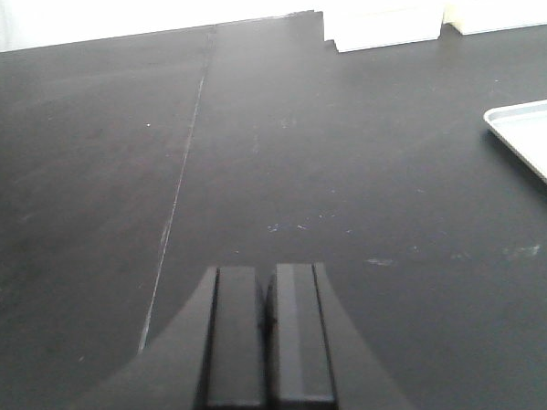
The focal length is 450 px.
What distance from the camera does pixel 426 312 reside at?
0.26m

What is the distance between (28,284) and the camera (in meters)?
0.32

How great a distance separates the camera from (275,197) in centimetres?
36.3

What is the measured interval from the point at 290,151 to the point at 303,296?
0.32m

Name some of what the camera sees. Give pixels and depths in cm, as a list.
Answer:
- bins (384, 29): 55.8 cm
- tray (535, 142): 36.7 cm

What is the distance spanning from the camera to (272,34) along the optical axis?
0.67 meters

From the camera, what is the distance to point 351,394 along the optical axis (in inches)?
2.82

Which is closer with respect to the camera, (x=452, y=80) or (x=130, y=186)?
(x=130, y=186)

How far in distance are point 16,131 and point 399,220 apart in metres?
0.45

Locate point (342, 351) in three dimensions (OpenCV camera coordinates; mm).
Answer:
(12, 26, 82)

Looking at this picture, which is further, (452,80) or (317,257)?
(452,80)

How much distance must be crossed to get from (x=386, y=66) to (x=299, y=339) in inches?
19.71

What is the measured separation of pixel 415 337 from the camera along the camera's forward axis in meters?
0.25

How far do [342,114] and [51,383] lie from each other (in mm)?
338

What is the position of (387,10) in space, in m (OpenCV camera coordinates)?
(0.136, -0.231, 0.528)

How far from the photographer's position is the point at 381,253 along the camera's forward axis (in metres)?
0.30

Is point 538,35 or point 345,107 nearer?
point 345,107

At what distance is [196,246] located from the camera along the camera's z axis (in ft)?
1.09
